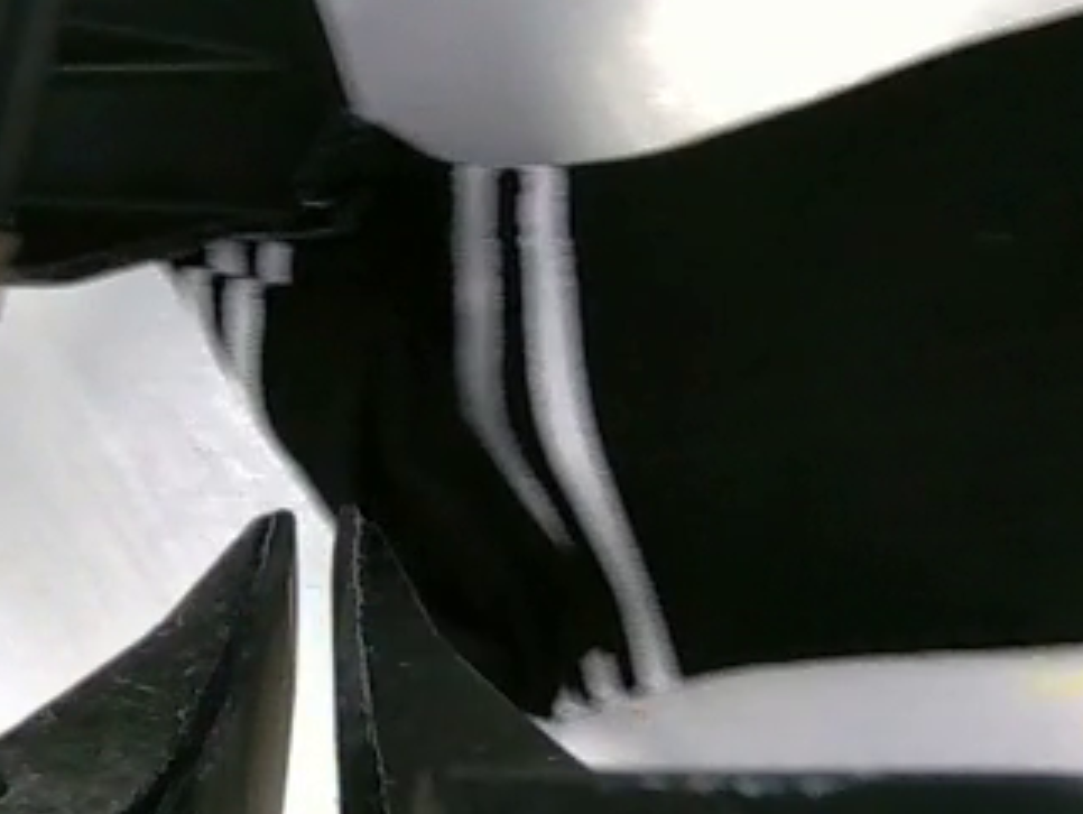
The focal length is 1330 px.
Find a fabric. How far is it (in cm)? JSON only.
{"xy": [1010, 344], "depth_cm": 17.4}
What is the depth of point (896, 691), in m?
0.183
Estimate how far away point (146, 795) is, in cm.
8.1
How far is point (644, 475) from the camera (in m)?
0.192
